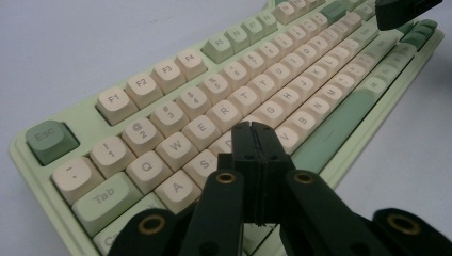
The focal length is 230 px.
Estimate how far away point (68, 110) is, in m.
0.14
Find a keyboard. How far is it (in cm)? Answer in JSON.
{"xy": [302, 72], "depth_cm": 18.2}
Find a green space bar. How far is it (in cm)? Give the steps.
Location: (316, 152)
Edges: (324, 120), (345, 140)
Apparent span = √((345 - 324)² + (140 - 120)²) = 29 px
Actual span ≈ 1.8 cm
Distance = focal length × actual span / apparent span = 230 × 1.8 / 29 = 14.3 cm
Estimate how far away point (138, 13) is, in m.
0.25
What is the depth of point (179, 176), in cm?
12.0
